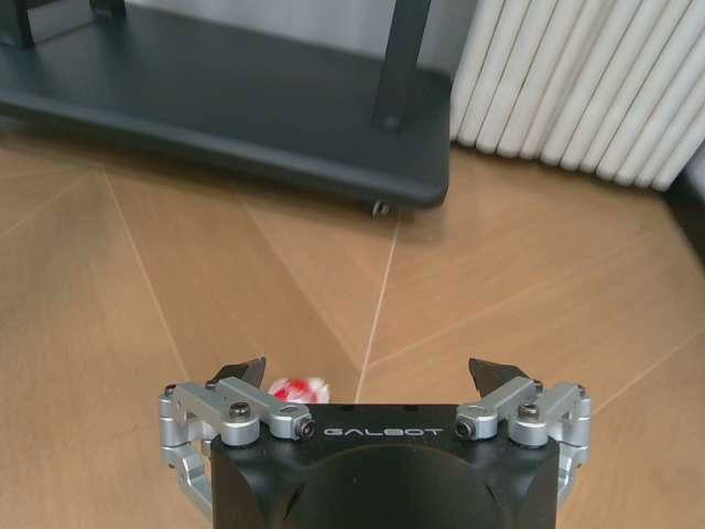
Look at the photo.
From the viewpoint of this photo, the point at [284, 247] is 472 mm away.
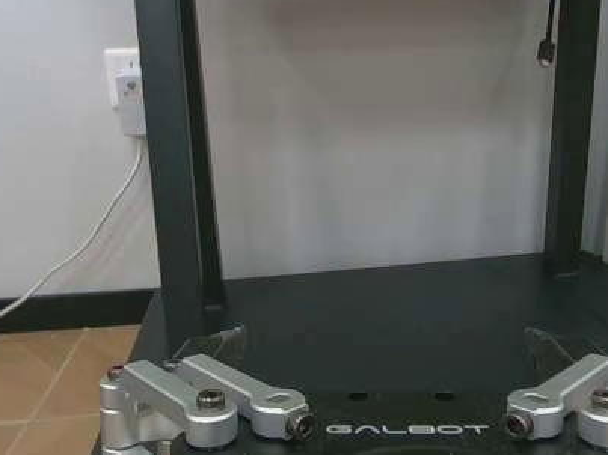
From the viewpoint of this photo, the point at [328, 103] is 882 mm away.
